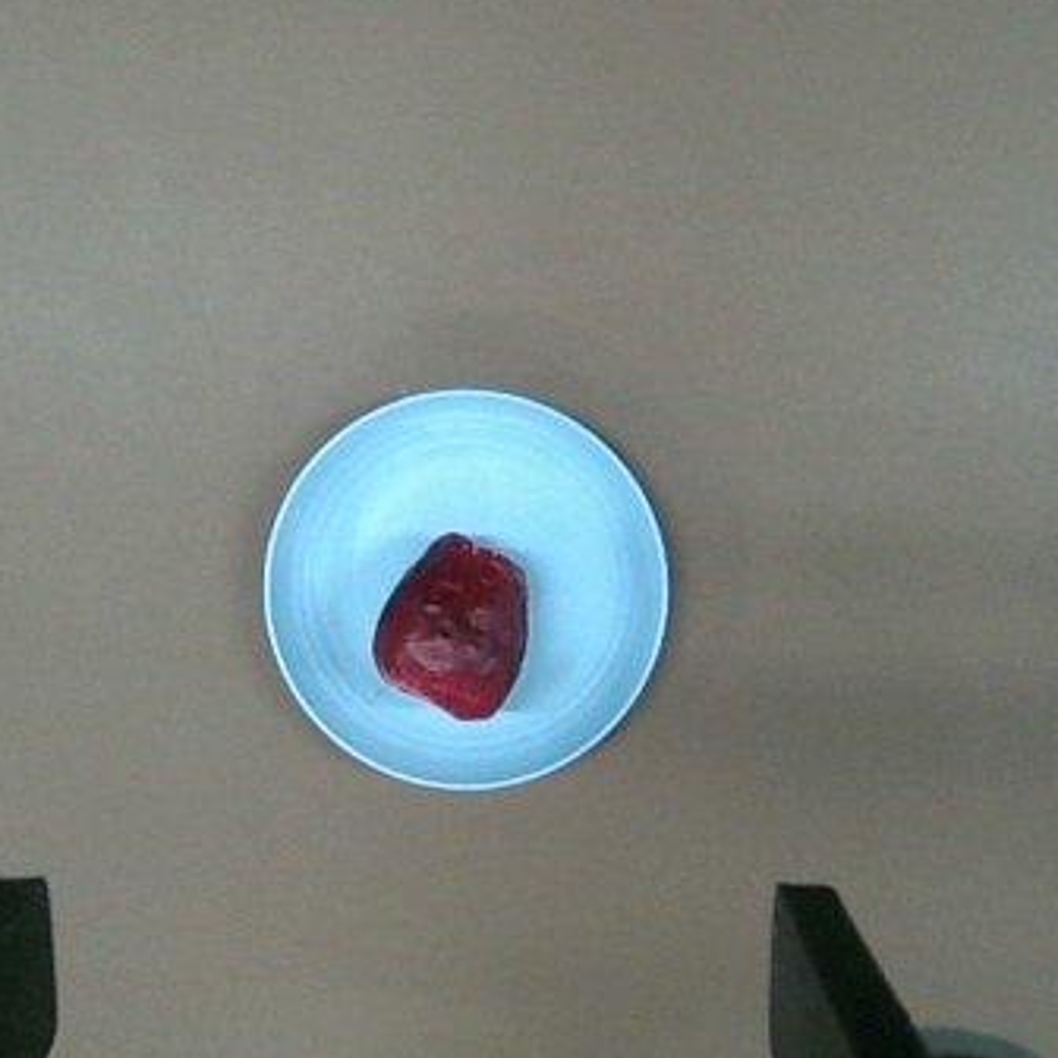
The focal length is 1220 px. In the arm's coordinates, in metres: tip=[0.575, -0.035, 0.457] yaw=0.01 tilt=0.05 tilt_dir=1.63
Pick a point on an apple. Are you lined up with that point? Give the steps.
Apple: pixel (455, 625)
Spot straight below the gripper: (470, 602)
Offset right in the picture ≈ -0.007 m
Offset up in the picture ≈ -0.009 m
Picture right, in the arm's axes = (cos(yaw), sin(yaw)) = (cos(0.01), sin(0.01)) = (1.000, 0.010)
Picture up, in the arm's axes = (-sin(yaw), cos(yaw)) = (-0.010, 1.000)
Move = offset right × picture right + offset up × picture up = -0.007 × (1.000, 0.010) + (-0.009) × (-0.010, 1.000) = (-0.007, -0.009) m
Target = tip + move = (0.575, -0.035) + (-0.007, -0.009) = (0.568, -0.044) m
Length of the move = √((-0.007)² + (-0.009)²) = 0.011 m
Lined up (within 0.02 m)? 0.011 < 0.02, so yes
